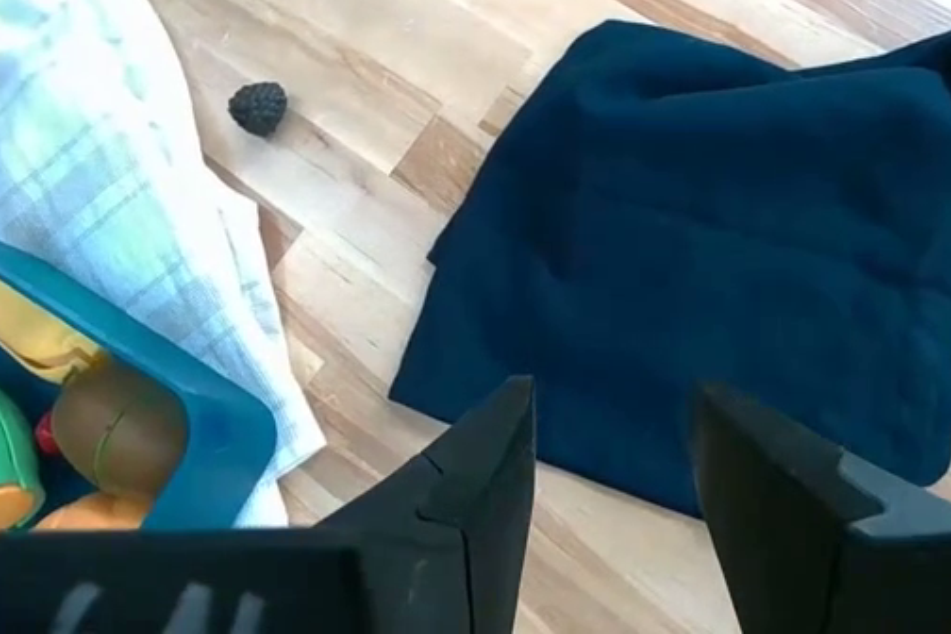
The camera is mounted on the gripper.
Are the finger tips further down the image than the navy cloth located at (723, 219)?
Yes.

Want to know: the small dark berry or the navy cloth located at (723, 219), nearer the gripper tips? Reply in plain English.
The navy cloth sits closer.

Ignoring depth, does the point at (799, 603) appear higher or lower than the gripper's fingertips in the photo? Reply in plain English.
In the photo, the point at (799, 603) appears lower than the gripper's fingertips.

